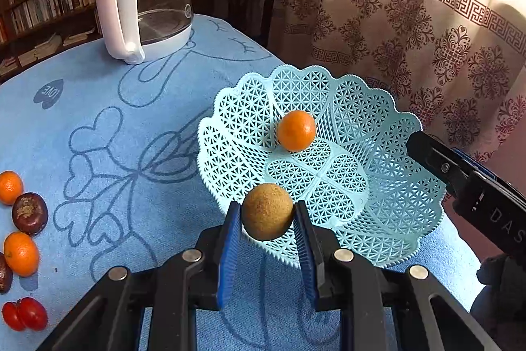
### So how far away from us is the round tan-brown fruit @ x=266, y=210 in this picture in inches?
Approximately 4.3in

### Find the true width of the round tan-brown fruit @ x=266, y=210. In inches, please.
Approximately 0.9in

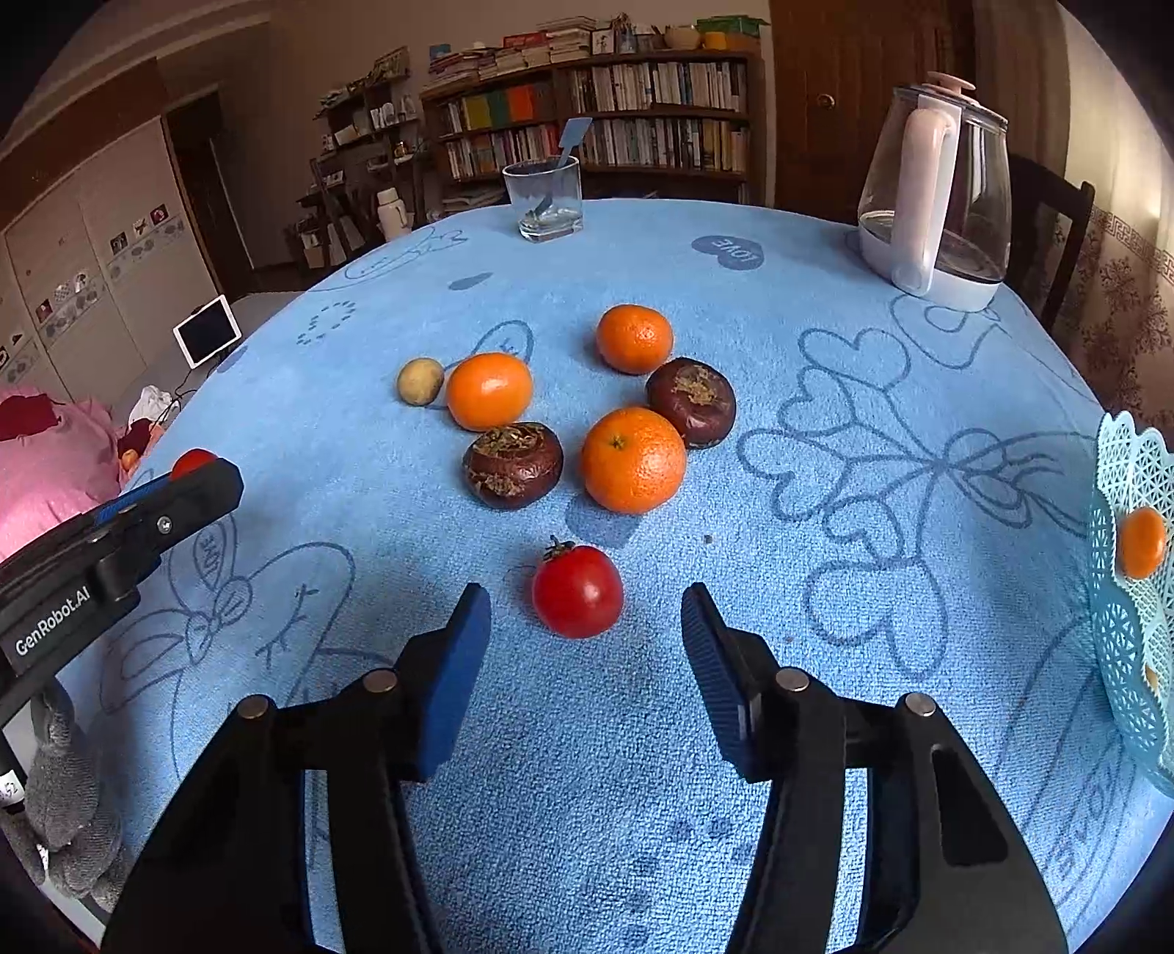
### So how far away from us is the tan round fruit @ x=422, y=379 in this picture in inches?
Approximately 8.8in

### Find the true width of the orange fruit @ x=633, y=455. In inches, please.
Approximately 1.5in

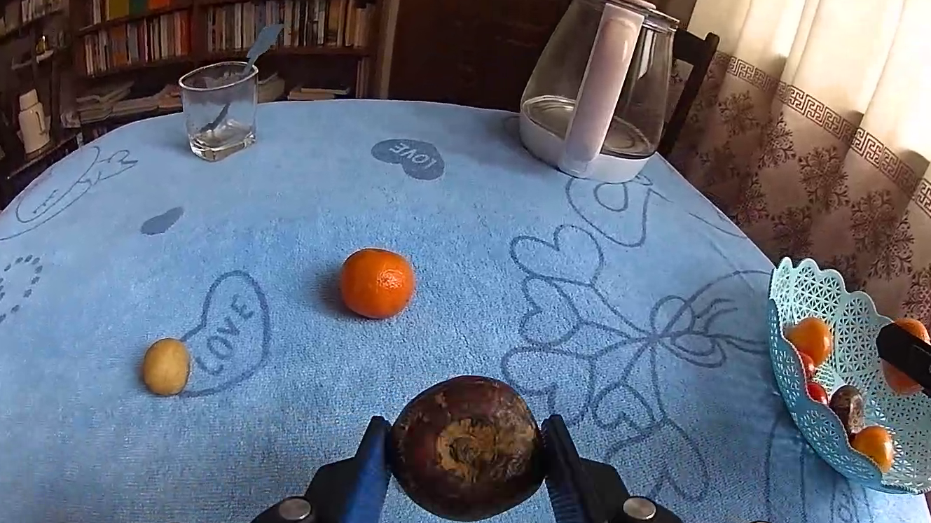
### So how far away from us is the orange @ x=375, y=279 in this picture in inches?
Approximately 8.2in

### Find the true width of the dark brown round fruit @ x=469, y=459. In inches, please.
Approximately 1.5in

